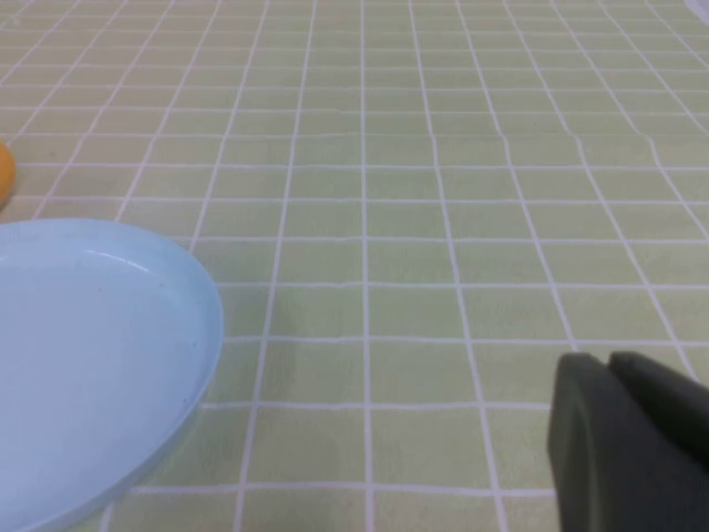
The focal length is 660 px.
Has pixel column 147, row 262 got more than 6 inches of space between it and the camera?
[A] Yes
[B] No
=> [A]
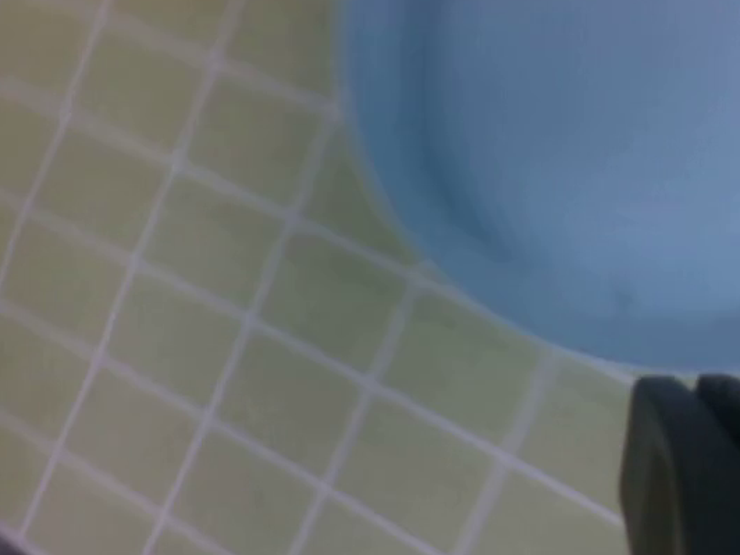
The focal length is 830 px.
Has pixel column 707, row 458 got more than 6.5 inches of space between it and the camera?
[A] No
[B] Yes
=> [A]
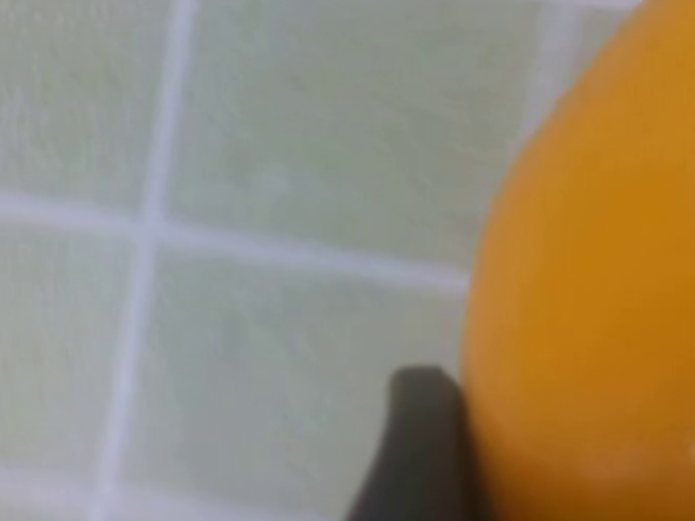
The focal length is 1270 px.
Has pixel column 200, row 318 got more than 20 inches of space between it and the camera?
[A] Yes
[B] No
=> [B]
